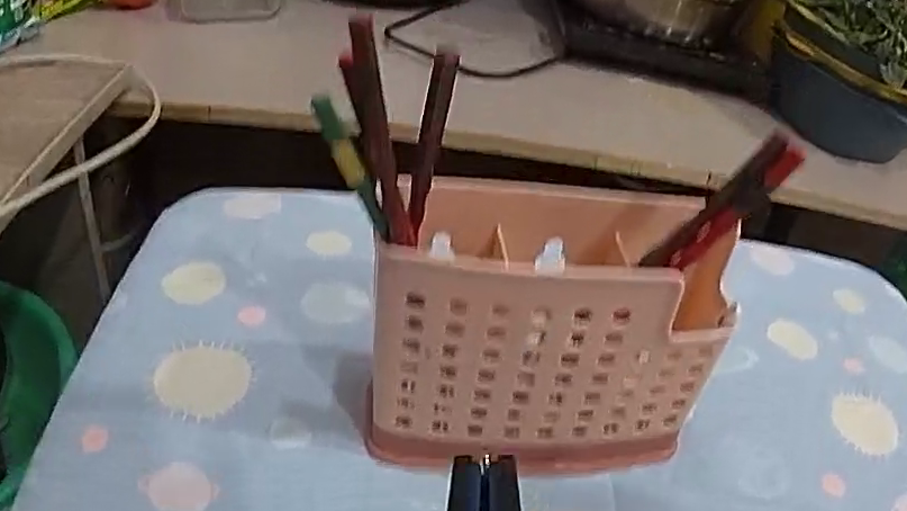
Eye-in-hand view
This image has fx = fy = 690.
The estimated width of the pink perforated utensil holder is 6.9 in.
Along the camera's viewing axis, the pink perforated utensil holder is 13.0 in out.
